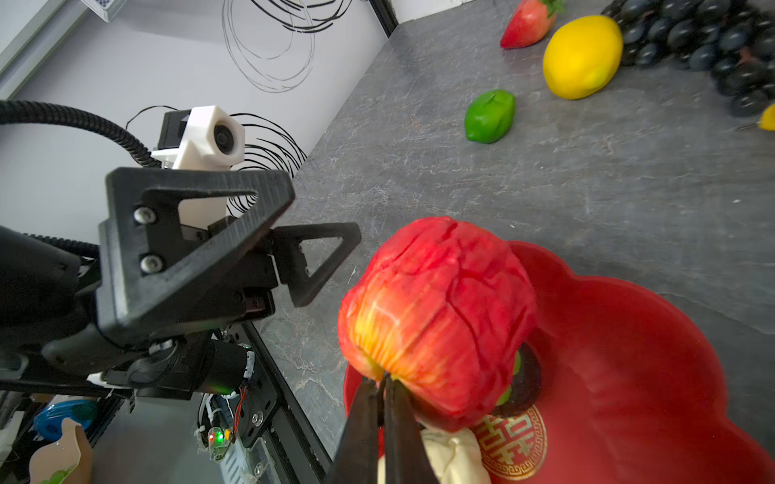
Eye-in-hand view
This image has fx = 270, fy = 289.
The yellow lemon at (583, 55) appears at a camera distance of 0.271 meters.
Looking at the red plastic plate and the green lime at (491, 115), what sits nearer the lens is the red plastic plate.
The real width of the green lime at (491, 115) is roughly 0.054 meters.
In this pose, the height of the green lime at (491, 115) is 0.046 meters.
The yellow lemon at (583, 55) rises 0.058 meters from the table.
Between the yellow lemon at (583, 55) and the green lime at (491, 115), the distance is 0.094 meters.
